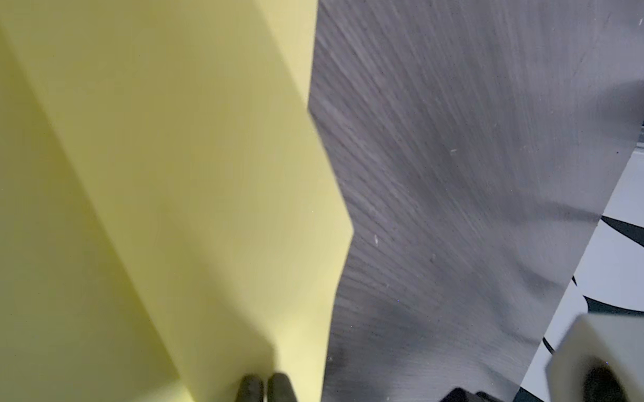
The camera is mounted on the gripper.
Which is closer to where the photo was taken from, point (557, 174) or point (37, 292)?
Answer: point (37, 292)
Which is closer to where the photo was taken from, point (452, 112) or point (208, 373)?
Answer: point (208, 373)
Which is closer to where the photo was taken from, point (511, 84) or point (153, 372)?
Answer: point (153, 372)
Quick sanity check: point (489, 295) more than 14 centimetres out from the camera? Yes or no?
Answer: yes
